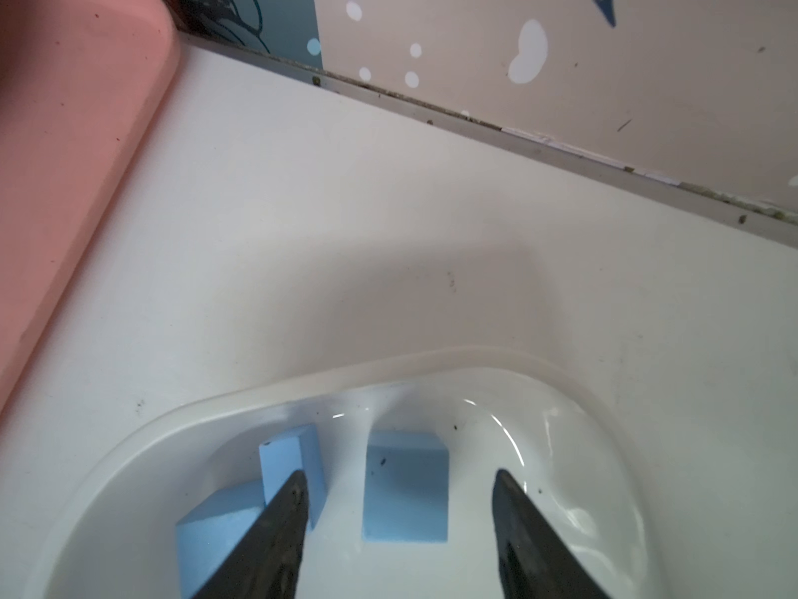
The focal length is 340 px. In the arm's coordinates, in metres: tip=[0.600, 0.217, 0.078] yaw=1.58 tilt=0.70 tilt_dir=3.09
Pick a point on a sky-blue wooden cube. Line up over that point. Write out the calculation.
Sky-blue wooden cube: pixel (404, 492)
Where the gripper would land: (399, 466)
Gap right in the picture ≈ 0.003 m
Gap up in the picture ≈ -0.008 m
Picture right, in the arm's axes = (cos(yaw), sin(yaw)) = (cos(1.58), sin(1.58)) = (-0.009, 1.000)
Picture up, in the arm's axes = (-sin(yaw), cos(yaw)) = (-1.000, -0.009)
Move = gap right × picture right + gap up × picture up = 0.003 × (-0.009, 1.000) + (-0.008) × (-1.000, -0.009) = (0.008, 0.003) m
Target = tip + move = (0.600, 0.217) + (0.008, 0.003) = (0.608, 0.220) m
Length of the move = √(0.008² + 0.003²) = 0.009 m
Lined up already (within 0.02 m)? 0.009 < 0.02, so yes
